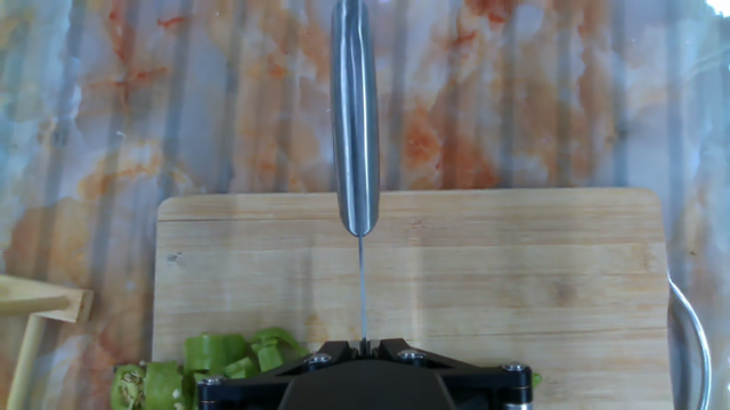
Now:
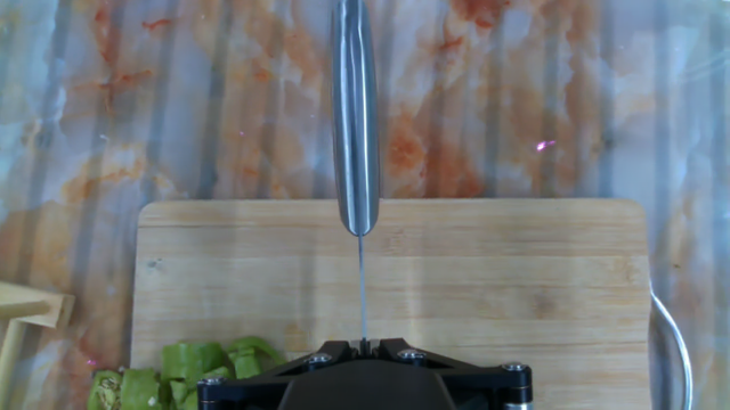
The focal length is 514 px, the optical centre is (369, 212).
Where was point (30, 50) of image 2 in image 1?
[45, 49]
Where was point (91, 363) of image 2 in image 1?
[112, 358]
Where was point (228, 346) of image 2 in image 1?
[251, 337]
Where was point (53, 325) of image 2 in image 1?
[73, 320]
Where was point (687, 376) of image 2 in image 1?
[706, 361]
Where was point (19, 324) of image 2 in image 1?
[39, 319]
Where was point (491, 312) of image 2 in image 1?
[510, 301]
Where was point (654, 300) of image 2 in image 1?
[671, 286]
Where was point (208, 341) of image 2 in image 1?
[230, 332]
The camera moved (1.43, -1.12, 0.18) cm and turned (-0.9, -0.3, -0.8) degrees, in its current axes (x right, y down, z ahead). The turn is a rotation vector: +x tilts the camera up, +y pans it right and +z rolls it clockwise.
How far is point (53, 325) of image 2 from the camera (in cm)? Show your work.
Same point in image 1: (73, 320)
Lens distortion: small
Without the rotation = (73, 320) rotated by (0.9, 0.3, 0.8) degrees = (76, 307)
Shift in x = 76 - 53 = 23 px
Pixels from centre = 76 - 369 = -293 px
Depth = (focal length · move right - pixels from centre · move ahead) / shift = (514 · 1.43 - (-293) · 0.18) / 23 = (735.02 - (-52.74)) / 23 = 787.76 / 23 = 34.3 cm
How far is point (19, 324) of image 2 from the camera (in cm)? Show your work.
Same point in image 1: (39, 319)
Lens distortion: small
Without the rotation = (39, 319) rotated by (0.9, 0.3, 0.8) degrees = (42, 306)
Shift in x = 42 - 19 = 23 px
Pixels from centre = 42 - 369 = -327 px
Depth = (focal length · move right - pixels from centre · move ahead) / shift = (514 · 1.43 - (-327) · 0.18) / 23 = (735.02 - (-58.86)) / 23 = 793.88 / 23 = 34.5 cm
